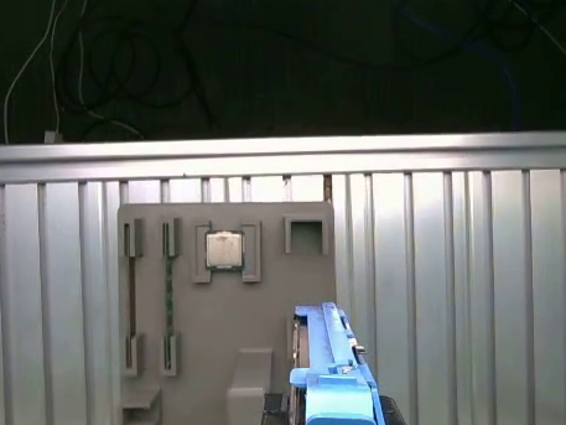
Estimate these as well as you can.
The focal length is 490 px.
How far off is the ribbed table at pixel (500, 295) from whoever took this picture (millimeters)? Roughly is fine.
481
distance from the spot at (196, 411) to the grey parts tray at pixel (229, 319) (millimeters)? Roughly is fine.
97
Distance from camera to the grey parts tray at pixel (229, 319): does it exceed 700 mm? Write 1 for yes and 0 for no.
0
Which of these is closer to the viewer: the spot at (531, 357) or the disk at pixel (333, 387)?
disk at pixel (333, 387)
